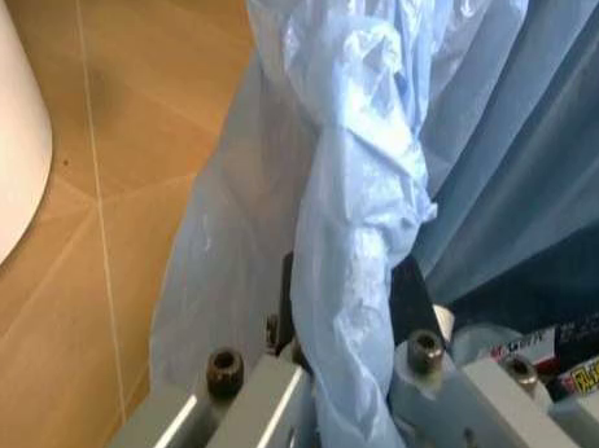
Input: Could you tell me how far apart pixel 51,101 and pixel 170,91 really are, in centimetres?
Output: 15.5 cm
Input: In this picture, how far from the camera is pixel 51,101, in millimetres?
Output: 572 mm
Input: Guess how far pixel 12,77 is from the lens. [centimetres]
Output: 43.6 cm
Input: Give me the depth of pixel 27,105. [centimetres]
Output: 47.0 cm
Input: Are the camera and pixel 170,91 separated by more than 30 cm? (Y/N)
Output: Y
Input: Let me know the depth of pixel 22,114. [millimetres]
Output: 455 mm
